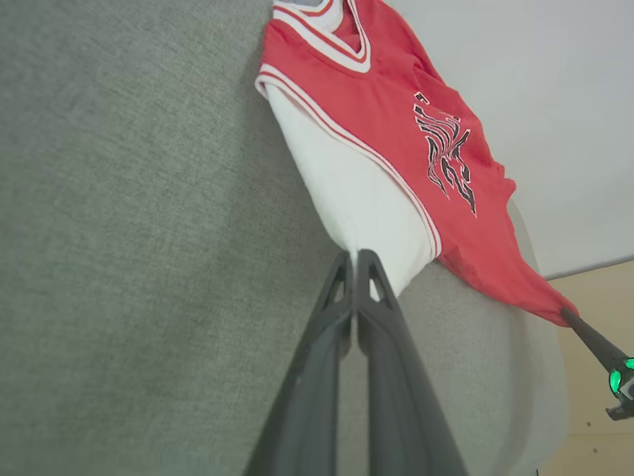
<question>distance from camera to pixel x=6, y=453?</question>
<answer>0.097 meters</answer>
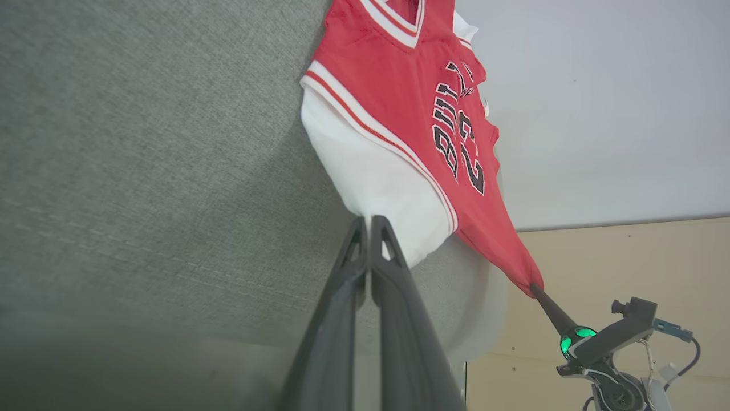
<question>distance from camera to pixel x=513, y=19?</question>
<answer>0.583 meters</answer>
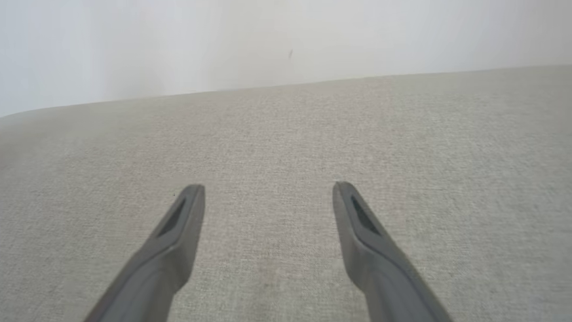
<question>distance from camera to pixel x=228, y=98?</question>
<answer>0.422 meters</answer>
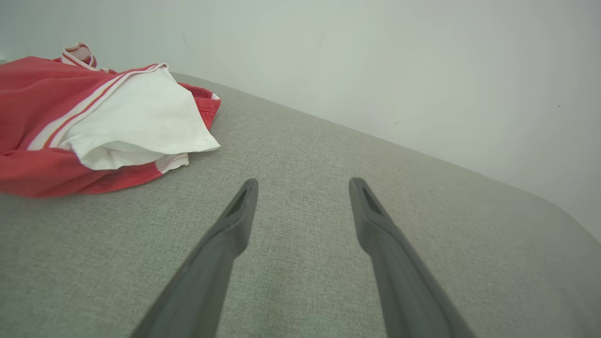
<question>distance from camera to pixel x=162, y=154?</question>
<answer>0.212 meters</answer>
